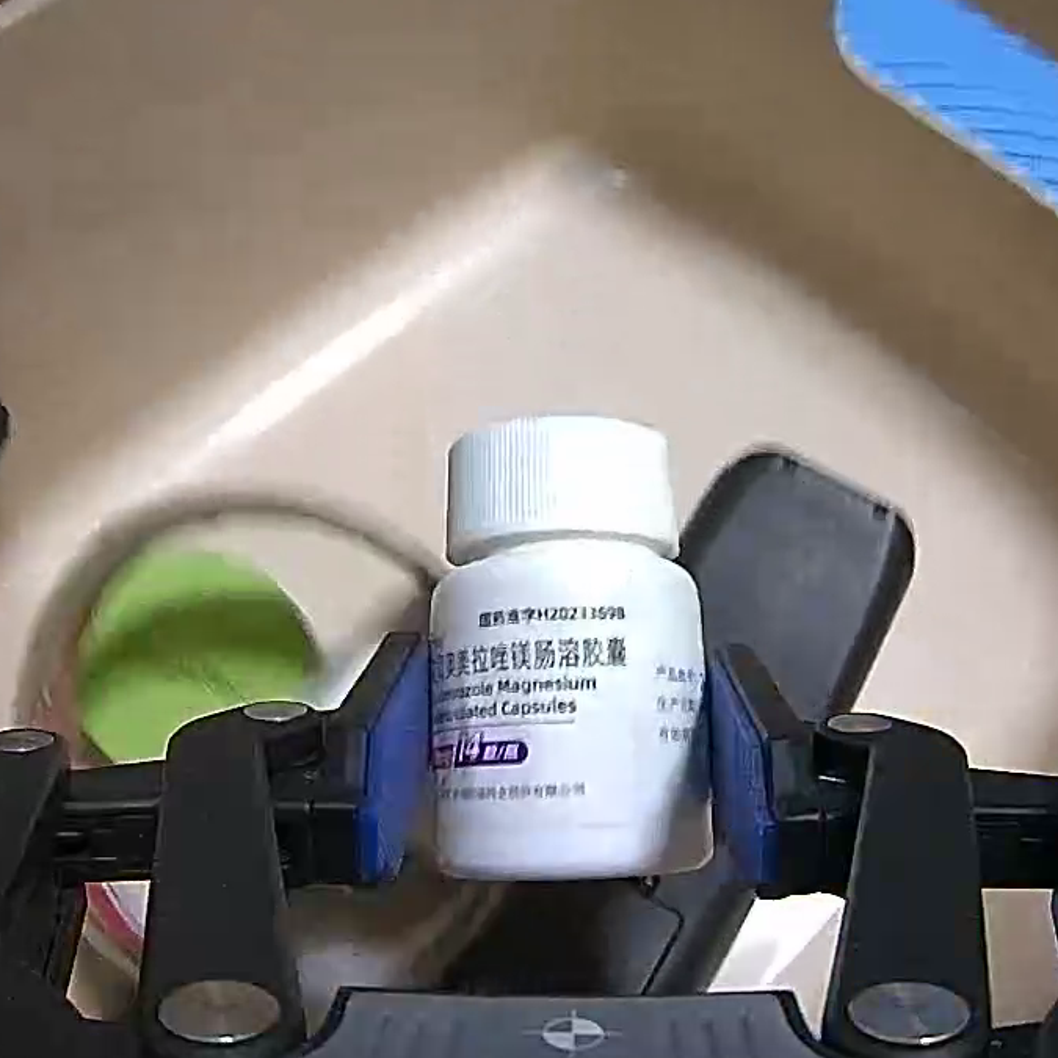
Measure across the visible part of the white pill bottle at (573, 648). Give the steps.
Real span ≈ 3.3 cm
Opposite edges: (430, 648), (707, 648)
Apparent span = 707 - 430 = 277 px
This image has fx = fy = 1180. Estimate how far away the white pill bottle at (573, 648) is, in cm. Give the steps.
Depth = focal length × real span / apparent span = 1180 × 3.3 / 277 = 14.1 cm
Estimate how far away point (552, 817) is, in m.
0.126
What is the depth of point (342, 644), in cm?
23.9
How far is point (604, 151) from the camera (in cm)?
30.4
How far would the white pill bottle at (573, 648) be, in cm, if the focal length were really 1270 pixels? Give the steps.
Depth = focal length × real span / apparent span = 1270 × 3.3 / 277 = 15.1 cm
